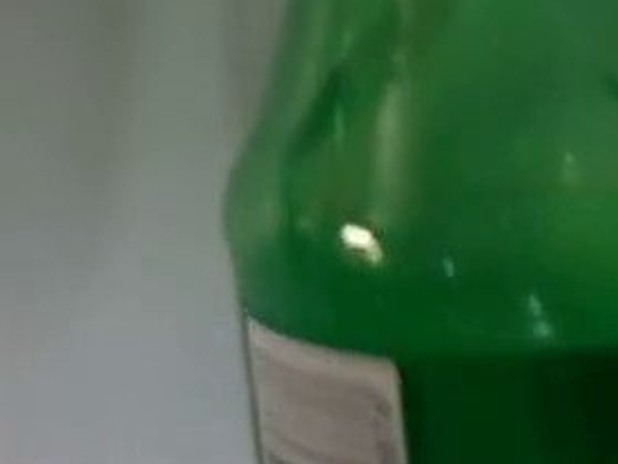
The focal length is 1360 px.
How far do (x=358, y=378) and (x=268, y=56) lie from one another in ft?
0.194

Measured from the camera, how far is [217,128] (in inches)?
6.96

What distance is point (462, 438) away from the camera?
5.00 inches

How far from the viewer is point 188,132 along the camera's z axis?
177mm

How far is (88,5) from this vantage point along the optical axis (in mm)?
172

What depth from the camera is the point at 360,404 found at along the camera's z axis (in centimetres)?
13.0

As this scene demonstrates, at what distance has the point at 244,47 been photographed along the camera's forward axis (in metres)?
0.175

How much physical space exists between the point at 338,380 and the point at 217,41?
0.196ft

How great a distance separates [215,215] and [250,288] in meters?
0.016

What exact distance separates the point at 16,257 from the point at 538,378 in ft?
0.260

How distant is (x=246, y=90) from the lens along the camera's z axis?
6.94 inches

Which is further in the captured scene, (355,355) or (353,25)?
(353,25)

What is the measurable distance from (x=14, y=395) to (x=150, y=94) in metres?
0.045

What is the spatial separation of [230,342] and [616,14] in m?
0.064

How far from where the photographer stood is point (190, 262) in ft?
0.591

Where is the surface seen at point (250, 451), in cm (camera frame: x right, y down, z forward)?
(-0.8, 3.0, 18.6)

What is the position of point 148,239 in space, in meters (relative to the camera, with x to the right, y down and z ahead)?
(-0.021, 0.001, 0.179)

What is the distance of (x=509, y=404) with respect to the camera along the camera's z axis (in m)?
0.127

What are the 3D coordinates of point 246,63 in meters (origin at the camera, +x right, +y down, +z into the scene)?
(-0.008, -0.022, 0.175)
